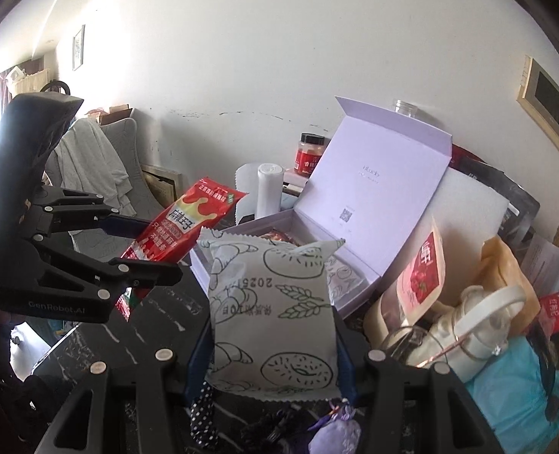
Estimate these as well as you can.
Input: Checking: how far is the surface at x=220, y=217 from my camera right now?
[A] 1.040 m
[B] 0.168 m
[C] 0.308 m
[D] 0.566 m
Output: B
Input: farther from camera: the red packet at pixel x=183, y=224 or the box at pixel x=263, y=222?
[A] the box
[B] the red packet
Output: A
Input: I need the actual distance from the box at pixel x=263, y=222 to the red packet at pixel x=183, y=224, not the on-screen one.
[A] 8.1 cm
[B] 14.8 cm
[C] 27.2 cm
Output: C
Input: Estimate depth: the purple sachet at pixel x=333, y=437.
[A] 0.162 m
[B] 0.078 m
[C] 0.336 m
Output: A
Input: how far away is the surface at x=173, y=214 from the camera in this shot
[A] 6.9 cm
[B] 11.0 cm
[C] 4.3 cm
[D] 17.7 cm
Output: D
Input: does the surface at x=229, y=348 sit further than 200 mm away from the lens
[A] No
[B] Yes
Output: A
